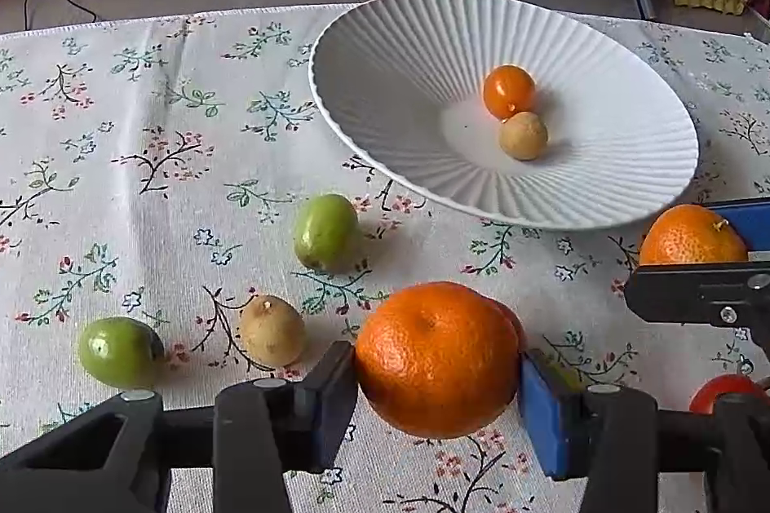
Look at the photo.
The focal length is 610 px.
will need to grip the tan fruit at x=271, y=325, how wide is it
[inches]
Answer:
1.1
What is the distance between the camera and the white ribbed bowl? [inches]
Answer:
13.1
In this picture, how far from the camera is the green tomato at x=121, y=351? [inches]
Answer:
7.5
